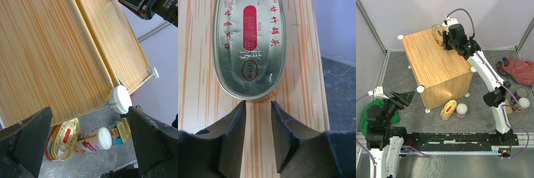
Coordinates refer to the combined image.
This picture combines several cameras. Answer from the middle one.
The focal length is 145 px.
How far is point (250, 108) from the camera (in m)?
0.168
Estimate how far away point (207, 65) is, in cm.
18.2
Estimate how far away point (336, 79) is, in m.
0.464
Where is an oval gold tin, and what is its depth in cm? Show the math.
Position in the image: (249, 48)
Opposite edges: (213, 50), (286, 50)
Size in pixels = 286 - 213 = 73 px
Physical size ≈ 6.6 cm
Depth = focal length × physical size / size in pixels = 145 × 6.6 / 73 = 13.1 cm
